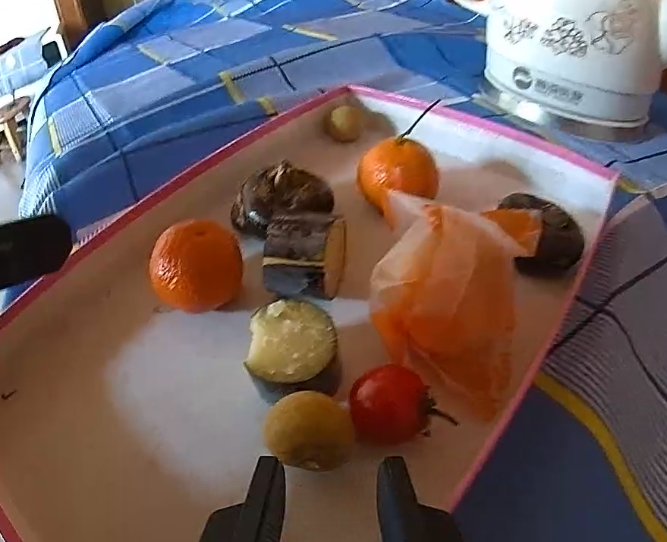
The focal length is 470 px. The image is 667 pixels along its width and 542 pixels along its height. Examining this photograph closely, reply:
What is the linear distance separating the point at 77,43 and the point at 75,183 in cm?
244.7

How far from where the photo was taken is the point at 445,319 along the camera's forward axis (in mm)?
146

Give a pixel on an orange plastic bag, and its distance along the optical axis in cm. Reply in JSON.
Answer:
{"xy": [447, 302], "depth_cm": 14.5}

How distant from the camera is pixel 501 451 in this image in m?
0.14

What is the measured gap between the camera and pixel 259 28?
577 millimetres

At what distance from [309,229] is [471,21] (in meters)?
0.53

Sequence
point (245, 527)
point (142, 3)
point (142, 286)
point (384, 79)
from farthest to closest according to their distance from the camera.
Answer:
point (142, 3)
point (384, 79)
point (142, 286)
point (245, 527)

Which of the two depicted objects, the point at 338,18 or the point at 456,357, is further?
the point at 338,18

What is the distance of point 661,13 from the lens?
24.3cm

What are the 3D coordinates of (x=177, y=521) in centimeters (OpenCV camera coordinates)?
(-5.3, 8.2, 13.3)

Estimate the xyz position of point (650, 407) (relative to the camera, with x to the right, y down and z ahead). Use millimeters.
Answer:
(129, 50, 152)

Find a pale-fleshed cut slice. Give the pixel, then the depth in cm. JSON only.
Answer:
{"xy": [293, 340], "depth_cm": 15.3}

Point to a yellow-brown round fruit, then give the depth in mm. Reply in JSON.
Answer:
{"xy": [308, 429], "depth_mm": 132}

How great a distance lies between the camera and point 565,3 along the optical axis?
0.26m

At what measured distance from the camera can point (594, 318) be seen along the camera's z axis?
18.0 cm

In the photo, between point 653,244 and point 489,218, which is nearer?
point 489,218

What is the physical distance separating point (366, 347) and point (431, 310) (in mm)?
43

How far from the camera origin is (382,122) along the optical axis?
304 millimetres

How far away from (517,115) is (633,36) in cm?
11.8

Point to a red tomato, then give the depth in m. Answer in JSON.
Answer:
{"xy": [388, 404], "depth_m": 0.139}

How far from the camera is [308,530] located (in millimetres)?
130
